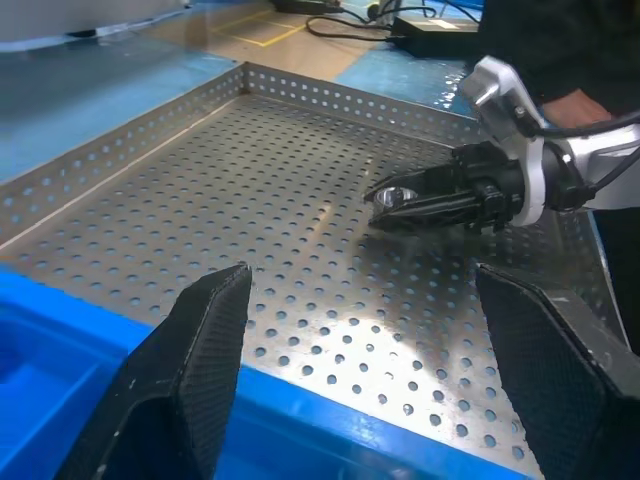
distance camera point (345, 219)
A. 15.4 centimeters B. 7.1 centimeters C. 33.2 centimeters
C
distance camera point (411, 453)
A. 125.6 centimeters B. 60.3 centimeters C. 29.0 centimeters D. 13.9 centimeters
D
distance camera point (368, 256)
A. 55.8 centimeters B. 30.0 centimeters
B
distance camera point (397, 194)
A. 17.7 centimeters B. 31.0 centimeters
B
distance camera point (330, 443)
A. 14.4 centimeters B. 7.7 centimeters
A
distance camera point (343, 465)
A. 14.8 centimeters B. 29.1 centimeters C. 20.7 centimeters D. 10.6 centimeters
A
